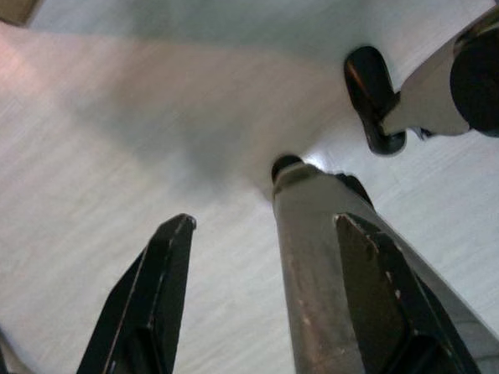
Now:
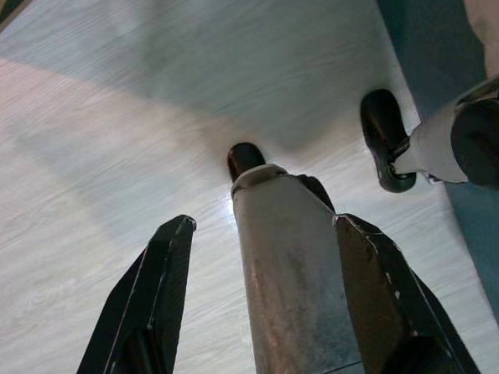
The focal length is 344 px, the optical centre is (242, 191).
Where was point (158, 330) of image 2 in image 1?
on the gripper
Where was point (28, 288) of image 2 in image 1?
[108, 262]
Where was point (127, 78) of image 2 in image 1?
[171, 27]
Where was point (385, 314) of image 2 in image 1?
on the gripper
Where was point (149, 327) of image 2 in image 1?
on the gripper
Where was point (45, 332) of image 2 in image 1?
hidden
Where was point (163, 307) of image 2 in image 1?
on the gripper
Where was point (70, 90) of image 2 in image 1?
[117, 52]
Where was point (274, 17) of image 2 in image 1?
out of view
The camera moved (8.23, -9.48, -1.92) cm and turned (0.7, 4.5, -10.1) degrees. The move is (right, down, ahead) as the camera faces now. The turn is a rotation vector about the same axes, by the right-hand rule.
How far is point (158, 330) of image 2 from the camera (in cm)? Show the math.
Same point in image 1: it moves with the camera, so can't triangulate
Depth by eye ~ 7.1 cm
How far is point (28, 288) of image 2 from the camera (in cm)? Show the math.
Same point in image 1: (108, 262)
Lens distortion: small
Corrected for the turn = (108, 262) rotated by (-0.7, -4.5, 10.1) degrees = (64, 241)
Shift in y = 241 - 288 = -47 px
Pixels from centre = 241 - 191 = 50 px
Depth = (focal length * move down - pixels from centre * move ahead) / shift = (344 * (-9.48) - 50 * (-1.92)) / (-47) = (-3261.12 - (-96)) / (-47) = -3165.12 / (-47) = 67.3 cm
